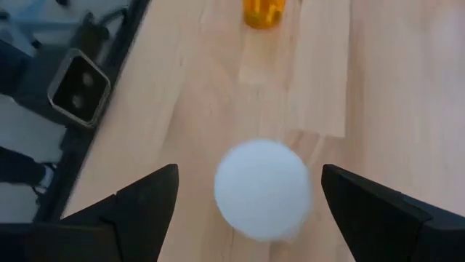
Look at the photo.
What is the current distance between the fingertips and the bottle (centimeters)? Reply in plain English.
My estimate: 0.8 cm.
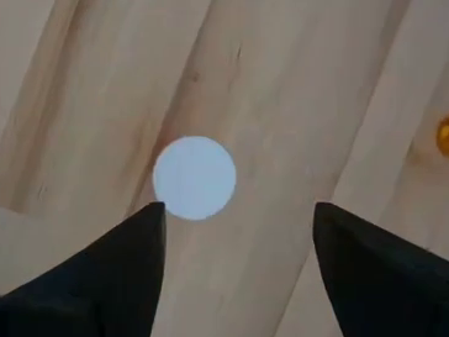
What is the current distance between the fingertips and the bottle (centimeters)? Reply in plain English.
My estimate: 10.4 cm.
